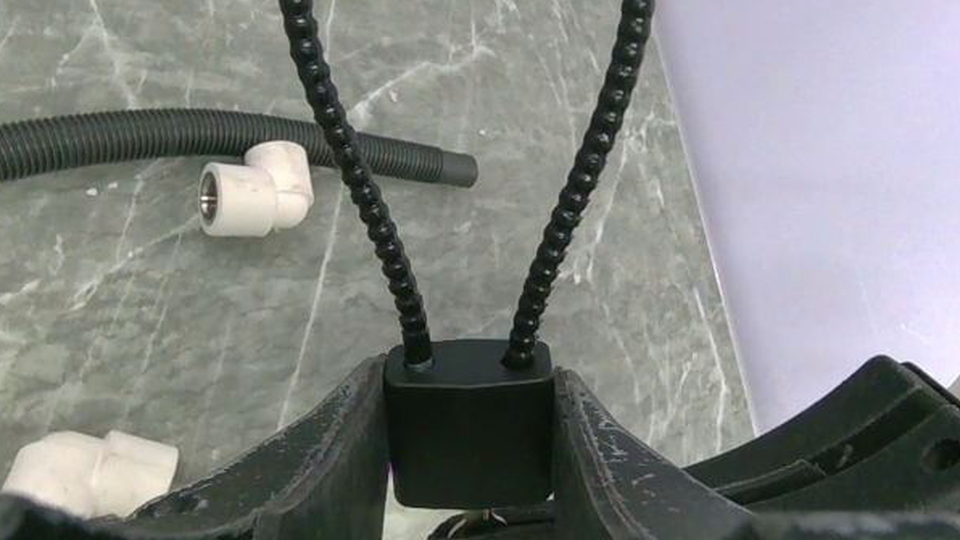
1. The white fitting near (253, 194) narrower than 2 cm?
No.
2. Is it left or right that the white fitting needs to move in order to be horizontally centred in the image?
Right.
